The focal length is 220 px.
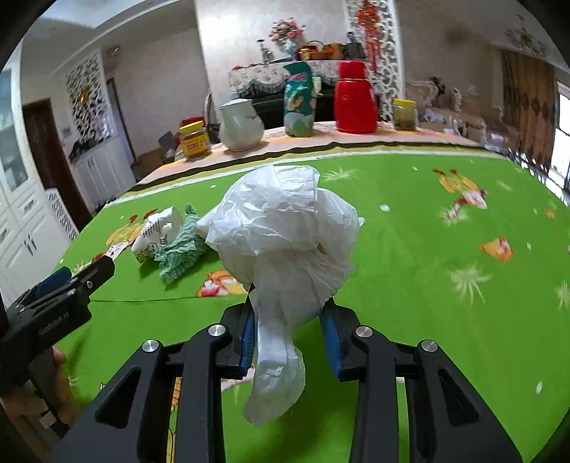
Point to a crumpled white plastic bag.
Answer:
(285, 235)

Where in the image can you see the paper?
(156, 234)

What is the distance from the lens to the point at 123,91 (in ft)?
8.18

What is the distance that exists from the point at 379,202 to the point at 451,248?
0.395 feet

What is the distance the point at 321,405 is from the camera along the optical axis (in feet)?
0.36

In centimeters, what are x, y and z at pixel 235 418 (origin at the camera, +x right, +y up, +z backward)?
(-3.4, -12.7, -10.7)

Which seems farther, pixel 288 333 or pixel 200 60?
pixel 200 60

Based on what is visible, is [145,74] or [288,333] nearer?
[288,333]

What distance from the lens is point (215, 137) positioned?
215.3cm

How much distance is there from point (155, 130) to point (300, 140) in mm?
3733

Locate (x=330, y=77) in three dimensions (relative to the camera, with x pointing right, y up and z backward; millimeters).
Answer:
(492, 1670, -1928)

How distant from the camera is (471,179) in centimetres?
31.7

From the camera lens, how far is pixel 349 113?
1.879 ft

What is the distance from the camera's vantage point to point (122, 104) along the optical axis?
263.3 cm

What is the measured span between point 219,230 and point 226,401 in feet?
0.41

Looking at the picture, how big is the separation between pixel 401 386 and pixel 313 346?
7.2 cm

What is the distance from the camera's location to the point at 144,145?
3180mm

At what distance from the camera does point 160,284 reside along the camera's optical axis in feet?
0.71

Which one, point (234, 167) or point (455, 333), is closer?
point (455, 333)
